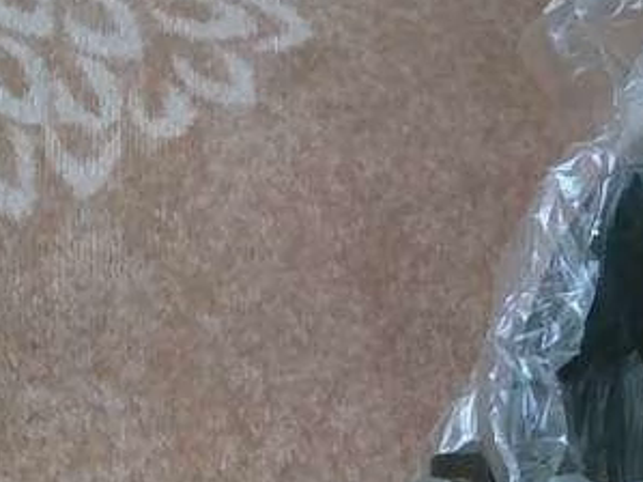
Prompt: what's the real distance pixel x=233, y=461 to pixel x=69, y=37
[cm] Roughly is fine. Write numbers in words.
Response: Twenty-seven centimetres.

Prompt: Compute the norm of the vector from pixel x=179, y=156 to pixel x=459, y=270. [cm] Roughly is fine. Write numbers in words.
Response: Seventeen centimetres.

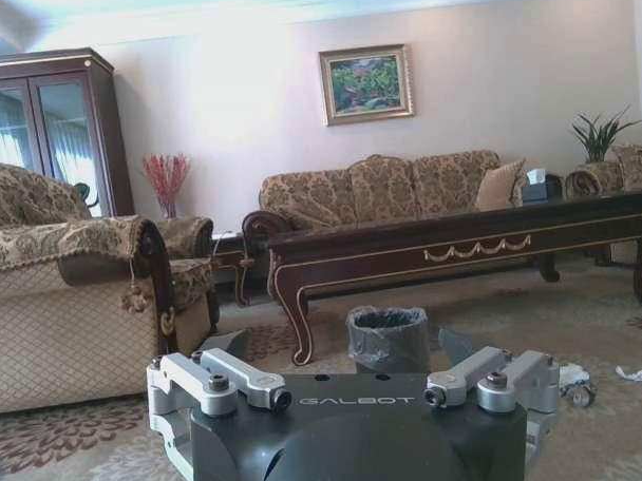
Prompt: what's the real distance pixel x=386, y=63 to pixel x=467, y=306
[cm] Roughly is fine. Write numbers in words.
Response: Two hundred forty-seven centimetres.

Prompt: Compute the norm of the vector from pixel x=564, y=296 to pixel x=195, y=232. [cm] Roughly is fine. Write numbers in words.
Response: One hundred ninety-three centimetres.

